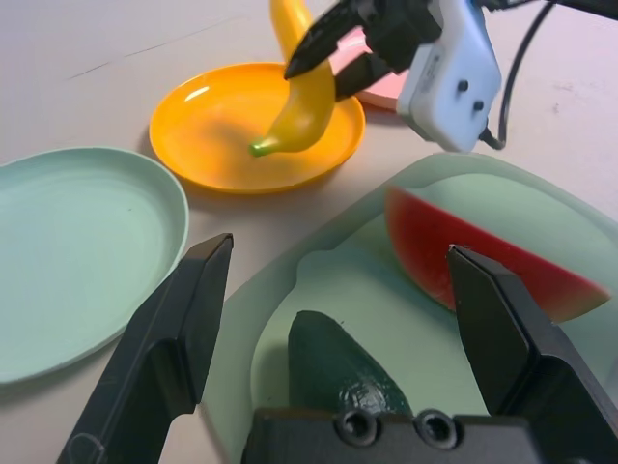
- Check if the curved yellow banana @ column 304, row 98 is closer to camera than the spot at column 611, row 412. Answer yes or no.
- no
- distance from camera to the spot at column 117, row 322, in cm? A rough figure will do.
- 26 centimetres
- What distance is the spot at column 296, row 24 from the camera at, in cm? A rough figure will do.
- 28 centimetres
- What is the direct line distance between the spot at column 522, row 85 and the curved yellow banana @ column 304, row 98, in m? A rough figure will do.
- 0.29 metres
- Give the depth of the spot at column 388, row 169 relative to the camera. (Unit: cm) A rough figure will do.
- 35 centimetres
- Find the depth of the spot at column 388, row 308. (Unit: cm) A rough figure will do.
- 26 centimetres
